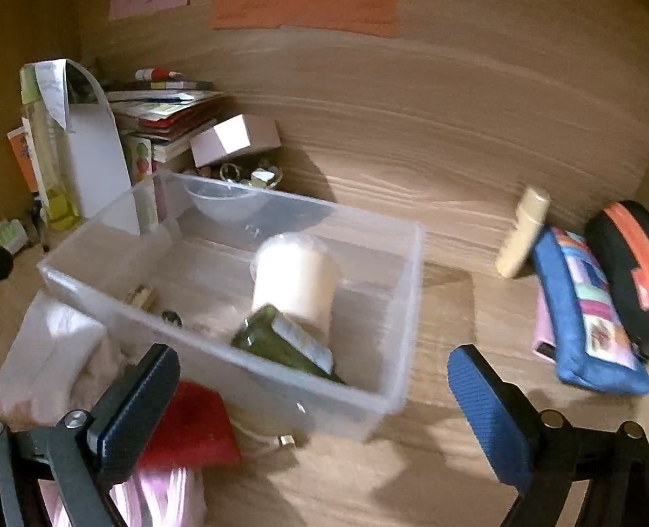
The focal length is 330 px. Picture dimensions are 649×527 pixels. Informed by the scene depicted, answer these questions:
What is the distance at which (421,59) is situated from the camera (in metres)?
0.27

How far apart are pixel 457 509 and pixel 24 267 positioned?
474 millimetres

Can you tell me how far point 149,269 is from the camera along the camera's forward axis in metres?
0.29

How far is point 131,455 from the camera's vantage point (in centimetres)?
6.5

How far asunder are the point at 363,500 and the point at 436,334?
15.0 centimetres

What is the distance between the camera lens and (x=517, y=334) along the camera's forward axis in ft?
0.87

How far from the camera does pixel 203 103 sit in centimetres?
30.9

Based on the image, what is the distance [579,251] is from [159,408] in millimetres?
347

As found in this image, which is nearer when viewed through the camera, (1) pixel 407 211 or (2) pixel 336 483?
(2) pixel 336 483

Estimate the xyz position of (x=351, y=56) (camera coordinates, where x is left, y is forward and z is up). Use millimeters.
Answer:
(-28, 284, 204)

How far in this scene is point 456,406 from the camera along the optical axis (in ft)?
0.70

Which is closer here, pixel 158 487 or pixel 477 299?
pixel 158 487

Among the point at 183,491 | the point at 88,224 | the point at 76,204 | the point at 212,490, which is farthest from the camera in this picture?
the point at 76,204

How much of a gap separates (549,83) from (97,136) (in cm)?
45.7

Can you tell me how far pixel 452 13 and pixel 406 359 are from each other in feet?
0.97

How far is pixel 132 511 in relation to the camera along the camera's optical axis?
108 millimetres

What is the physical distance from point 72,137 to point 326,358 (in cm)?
37.1

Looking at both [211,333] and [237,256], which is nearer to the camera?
[211,333]

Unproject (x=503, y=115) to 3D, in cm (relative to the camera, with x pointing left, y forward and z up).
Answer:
(-17.9, 27.3, 14.5)

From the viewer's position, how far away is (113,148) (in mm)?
271

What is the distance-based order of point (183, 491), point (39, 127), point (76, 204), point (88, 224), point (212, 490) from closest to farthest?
point (183, 491) < point (212, 490) < point (88, 224) < point (39, 127) < point (76, 204)

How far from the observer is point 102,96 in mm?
224

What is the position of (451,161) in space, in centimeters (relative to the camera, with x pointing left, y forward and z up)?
(-13.4, 32.0, 10.6)
